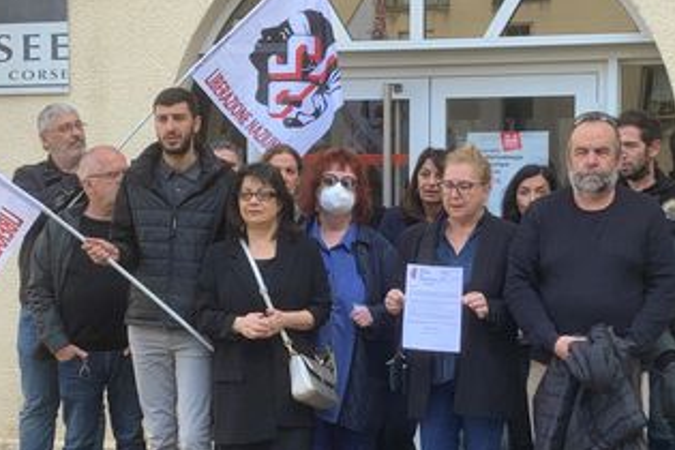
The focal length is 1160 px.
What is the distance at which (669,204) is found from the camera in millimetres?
4797

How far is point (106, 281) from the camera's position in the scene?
519cm

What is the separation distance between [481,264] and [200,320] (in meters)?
1.12

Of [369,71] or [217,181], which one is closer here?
[217,181]

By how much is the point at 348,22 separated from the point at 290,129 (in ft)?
4.22

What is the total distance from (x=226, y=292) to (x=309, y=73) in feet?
4.68

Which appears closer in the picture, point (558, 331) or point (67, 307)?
point (558, 331)

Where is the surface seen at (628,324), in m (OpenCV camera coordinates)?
(1.07, 0.36, 4.19)

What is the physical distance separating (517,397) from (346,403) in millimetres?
729

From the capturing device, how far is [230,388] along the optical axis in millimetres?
4516

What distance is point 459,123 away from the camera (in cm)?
644

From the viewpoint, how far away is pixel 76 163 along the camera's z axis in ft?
18.6

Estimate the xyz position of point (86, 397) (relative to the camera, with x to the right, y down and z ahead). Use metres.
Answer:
(-1.15, 0.79, 5.38)

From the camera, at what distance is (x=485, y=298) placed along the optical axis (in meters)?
4.47

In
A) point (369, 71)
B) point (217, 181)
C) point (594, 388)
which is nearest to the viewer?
point (594, 388)

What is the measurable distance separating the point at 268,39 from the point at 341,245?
114 cm

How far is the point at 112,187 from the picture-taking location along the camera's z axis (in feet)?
16.7

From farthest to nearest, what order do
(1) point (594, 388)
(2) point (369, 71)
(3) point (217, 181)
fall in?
(2) point (369, 71), (3) point (217, 181), (1) point (594, 388)

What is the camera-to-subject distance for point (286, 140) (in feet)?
18.2

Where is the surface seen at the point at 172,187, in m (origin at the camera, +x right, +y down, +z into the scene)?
(-0.66, -0.15, 4.77)

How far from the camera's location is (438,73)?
6.47 meters

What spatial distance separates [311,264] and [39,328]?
1420 mm

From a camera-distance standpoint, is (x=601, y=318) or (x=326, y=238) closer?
(x=601, y=318)
